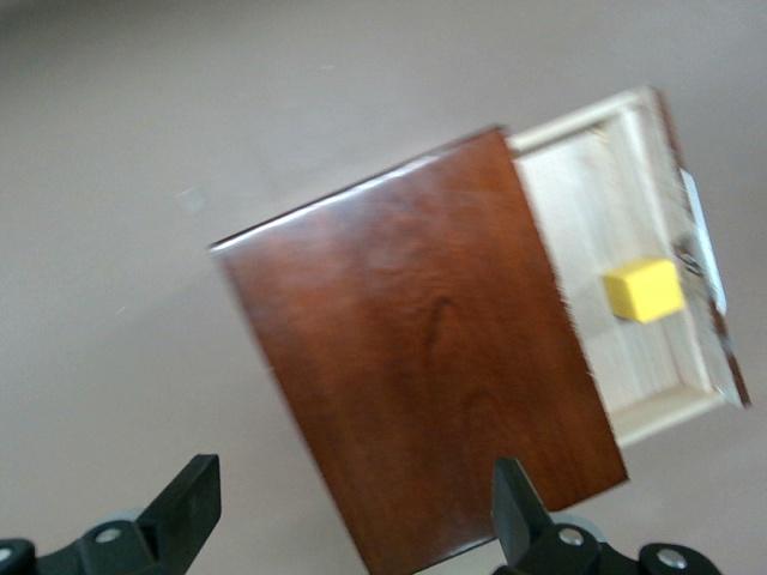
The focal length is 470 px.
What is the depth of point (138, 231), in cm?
56.8
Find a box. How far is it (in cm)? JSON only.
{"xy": [418, 359], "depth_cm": 39.4}
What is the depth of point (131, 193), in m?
0.561
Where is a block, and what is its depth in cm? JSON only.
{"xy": [645, 291], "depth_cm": 44.8}
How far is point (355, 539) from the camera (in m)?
0.413
